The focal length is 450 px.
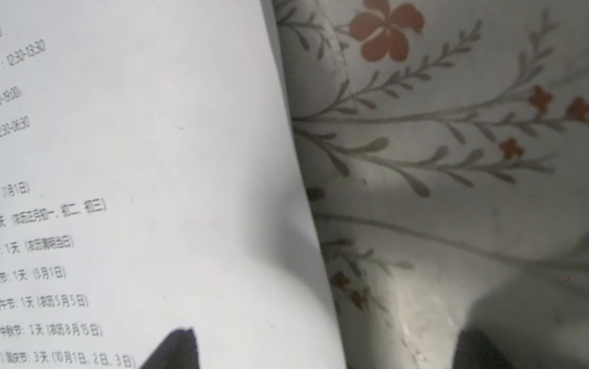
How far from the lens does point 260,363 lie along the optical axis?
13.1 cm

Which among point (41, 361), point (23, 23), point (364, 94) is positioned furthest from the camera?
point (41, 361)

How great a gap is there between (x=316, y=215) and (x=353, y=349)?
0.105ft

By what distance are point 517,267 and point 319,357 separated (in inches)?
2.11

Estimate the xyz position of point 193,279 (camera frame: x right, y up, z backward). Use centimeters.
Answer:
(-2.8, -2.3, -13.5)

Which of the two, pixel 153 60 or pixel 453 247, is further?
pixel 153 60

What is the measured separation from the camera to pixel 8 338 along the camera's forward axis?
0.643ft

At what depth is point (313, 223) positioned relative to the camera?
0.360 ft

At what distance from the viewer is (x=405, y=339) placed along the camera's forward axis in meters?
0.11

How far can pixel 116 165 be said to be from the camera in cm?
13.7

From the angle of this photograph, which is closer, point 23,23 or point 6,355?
point 23,23

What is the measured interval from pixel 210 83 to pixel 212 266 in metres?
0.05

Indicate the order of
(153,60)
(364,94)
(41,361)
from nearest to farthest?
(364,94)
(153,60)
(41,361)

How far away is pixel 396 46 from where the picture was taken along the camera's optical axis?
87 mm

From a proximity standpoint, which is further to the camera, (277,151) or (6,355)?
(6,355)

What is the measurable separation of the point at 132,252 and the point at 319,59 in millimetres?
84

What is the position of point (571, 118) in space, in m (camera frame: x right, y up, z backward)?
(0.049, 0.011, -0.076)

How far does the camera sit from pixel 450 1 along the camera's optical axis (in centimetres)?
7.9

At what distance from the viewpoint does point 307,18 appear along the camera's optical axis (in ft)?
0.31

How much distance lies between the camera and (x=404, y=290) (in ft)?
0.34

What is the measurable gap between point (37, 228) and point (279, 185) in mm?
102

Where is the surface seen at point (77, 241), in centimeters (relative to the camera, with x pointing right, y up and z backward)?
(-6.9, -1.6, -15.7)
